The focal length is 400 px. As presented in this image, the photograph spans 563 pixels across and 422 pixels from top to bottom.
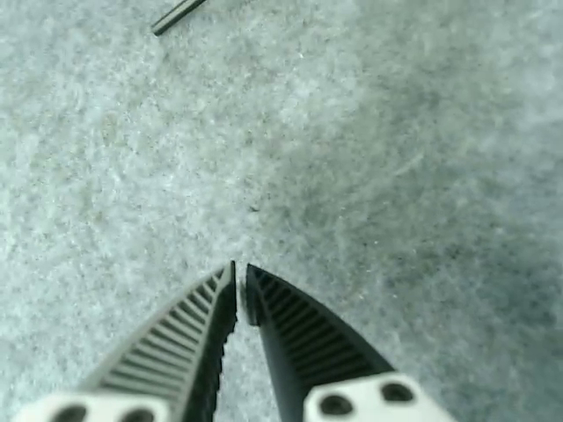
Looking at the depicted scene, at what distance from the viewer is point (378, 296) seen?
147 millimetres

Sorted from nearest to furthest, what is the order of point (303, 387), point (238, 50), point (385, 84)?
point (303, 387) < point (385, 84) < point (238, 50)

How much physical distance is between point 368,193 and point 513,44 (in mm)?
71

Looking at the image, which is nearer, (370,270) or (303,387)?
(303,387)

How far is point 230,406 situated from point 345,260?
0.08 meters

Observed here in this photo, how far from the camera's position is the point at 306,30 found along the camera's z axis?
0.16 m

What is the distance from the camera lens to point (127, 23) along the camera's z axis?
198mm

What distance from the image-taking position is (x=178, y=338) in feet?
0.30

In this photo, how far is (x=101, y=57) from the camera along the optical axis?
0.664 ft

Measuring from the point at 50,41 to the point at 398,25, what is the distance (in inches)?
7.19

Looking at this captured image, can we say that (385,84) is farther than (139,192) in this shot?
No

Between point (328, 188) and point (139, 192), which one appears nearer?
point (328, 188)

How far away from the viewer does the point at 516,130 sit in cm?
13.5

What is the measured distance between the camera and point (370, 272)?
148 mm

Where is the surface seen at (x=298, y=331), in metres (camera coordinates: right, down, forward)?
(0.005, 0.029, 0.097)

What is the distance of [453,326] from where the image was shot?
0.14m

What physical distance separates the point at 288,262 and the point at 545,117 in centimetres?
10.3

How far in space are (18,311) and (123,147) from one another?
0.11 metres

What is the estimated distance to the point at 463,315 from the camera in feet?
0.45

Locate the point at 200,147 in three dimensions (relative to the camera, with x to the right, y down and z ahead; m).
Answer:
(-0.036, -0.029, 0.178)

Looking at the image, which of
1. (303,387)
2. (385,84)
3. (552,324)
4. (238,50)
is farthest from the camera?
(238,50)

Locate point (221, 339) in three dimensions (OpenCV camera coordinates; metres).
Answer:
(-0.016, 0.034, 0.105)

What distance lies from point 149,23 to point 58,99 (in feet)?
0.21
